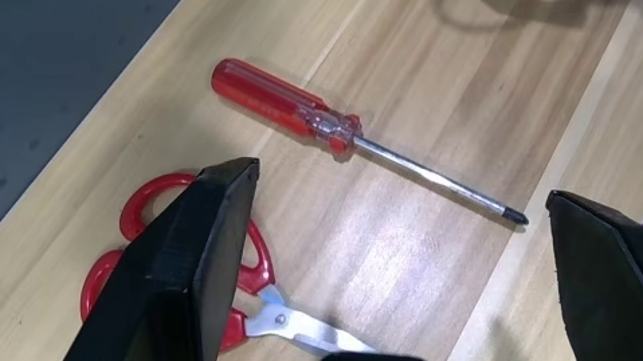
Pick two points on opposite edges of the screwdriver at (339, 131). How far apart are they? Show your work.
Physical size ≈ 18.0 cm
Edge pixels: (214, 70), (526, 222)
Size in the image = √((526 − 214)² + (222 − 70)²) = 347 px
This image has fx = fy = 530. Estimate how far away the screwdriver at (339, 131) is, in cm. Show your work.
Distance = focal length × physical size / size in the image = 530 × 18.0 / 347 = 27.5 cm
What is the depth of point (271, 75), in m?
0.290
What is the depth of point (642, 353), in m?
0.082
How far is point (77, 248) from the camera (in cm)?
28.7
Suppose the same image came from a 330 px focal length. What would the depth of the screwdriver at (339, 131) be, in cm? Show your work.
Distance = focal length × physical size / size in the image = 330 × 18.0 / 347 = 17.1 cm
